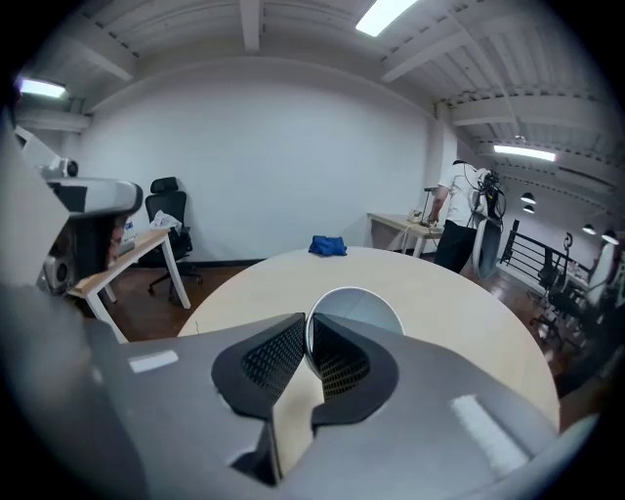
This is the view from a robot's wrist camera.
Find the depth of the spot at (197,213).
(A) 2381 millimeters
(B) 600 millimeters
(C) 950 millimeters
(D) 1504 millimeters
(D) 1504 millimeters

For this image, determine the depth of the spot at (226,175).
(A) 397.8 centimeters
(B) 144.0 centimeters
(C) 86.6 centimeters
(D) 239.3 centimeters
(B) 144.0 centimeters

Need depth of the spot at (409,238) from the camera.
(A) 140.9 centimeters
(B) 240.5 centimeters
(B) 240.5 centimeters

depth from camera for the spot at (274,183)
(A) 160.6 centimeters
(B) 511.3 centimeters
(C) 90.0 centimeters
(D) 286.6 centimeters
(A) 160.6 centimeters

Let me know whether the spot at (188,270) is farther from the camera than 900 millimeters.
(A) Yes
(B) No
(A) Yes

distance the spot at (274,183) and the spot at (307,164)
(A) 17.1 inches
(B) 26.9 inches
(A) 17.1 inches

